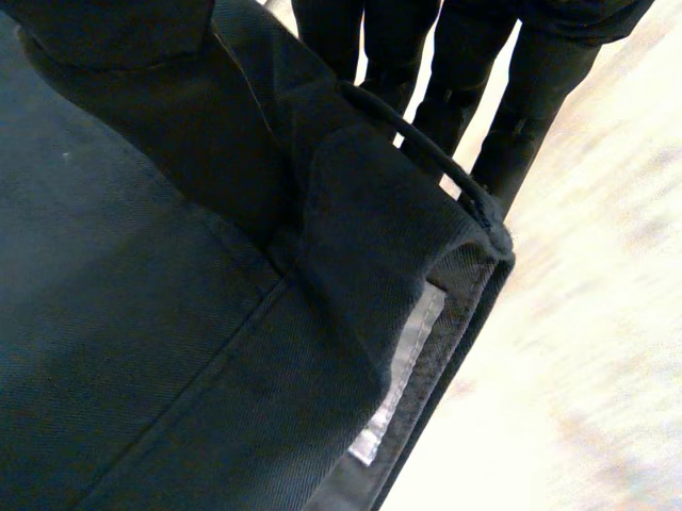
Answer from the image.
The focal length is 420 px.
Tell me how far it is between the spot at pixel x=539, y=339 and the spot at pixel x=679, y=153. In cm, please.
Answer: It comes to 28.0 centimetres.
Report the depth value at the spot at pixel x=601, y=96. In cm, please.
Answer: Looks like 54.5 centimetres.
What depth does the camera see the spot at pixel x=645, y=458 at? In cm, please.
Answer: The camera is 49.4 centimetres from the spot at pixel x=645, y=458.
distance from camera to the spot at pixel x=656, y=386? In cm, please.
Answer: Looks like 49.3 centimetres.
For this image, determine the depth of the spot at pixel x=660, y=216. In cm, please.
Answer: 50.5 centimetres.
